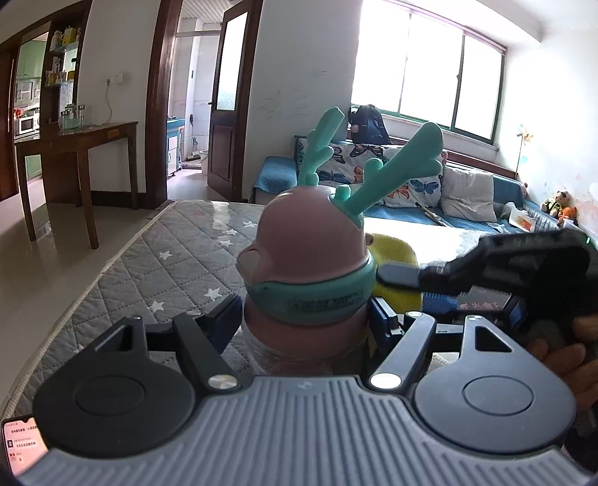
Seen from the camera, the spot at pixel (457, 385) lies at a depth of 0.05 meters.
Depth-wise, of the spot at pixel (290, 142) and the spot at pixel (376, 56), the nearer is the spot at pixel (290, 142).
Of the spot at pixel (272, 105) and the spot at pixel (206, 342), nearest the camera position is the spot at pixel (206, 342).
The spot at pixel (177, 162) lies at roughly 3.25 meters from the camera.
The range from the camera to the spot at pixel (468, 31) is 2.20 meters.
